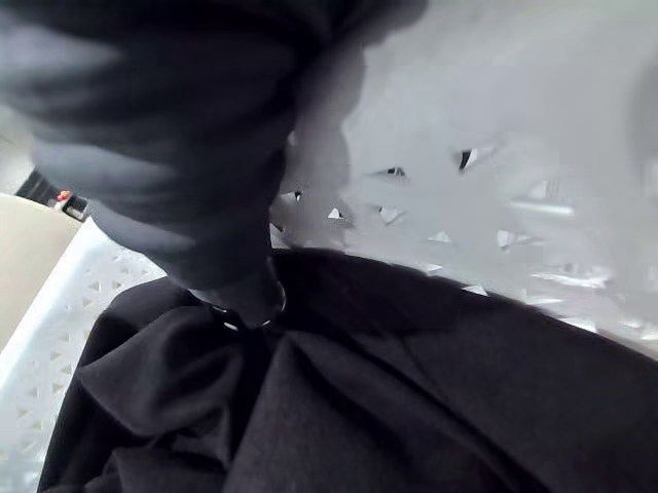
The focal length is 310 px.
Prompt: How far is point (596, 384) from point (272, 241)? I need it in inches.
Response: 4 in.

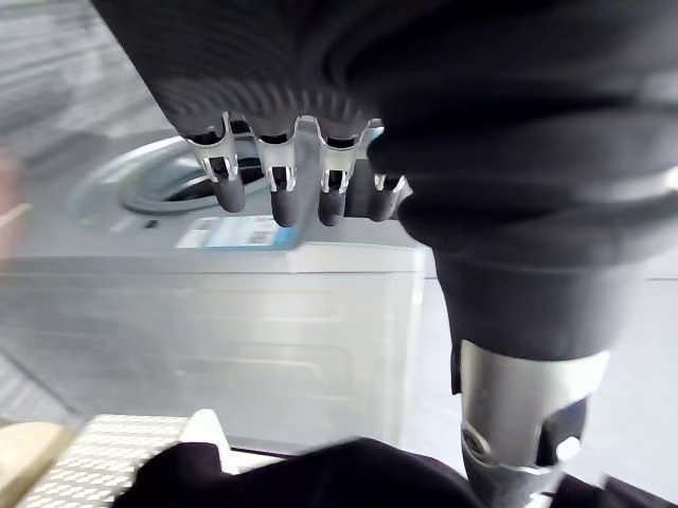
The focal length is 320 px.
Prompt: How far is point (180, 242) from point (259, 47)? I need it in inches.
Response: 14 in.

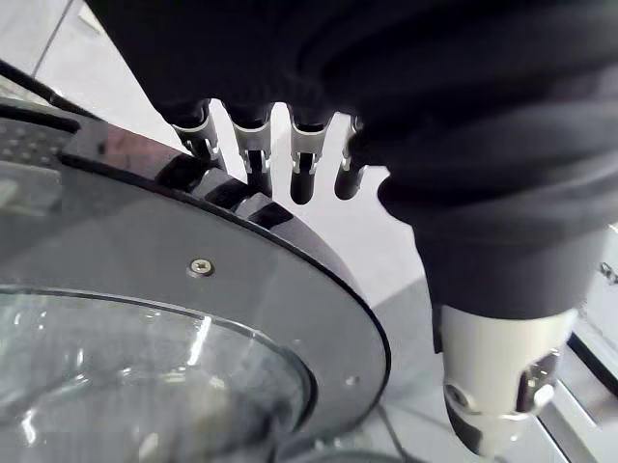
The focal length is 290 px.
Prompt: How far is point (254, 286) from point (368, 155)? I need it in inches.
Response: 3 in.

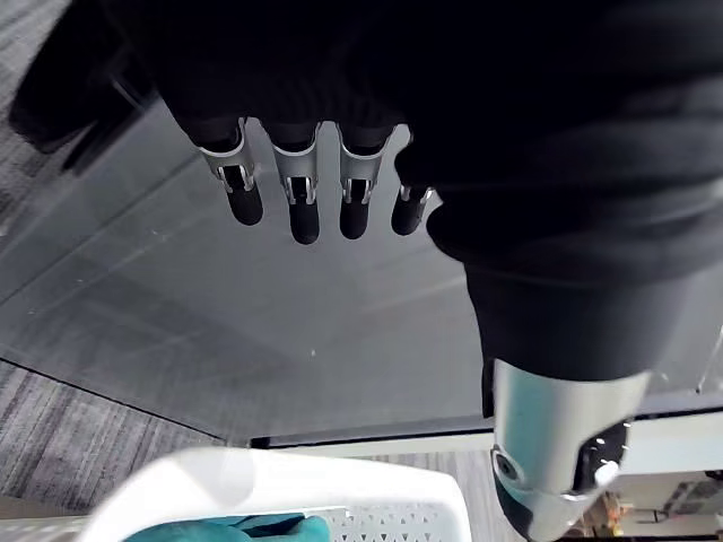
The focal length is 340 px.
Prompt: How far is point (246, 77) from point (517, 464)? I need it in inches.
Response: 5 in.

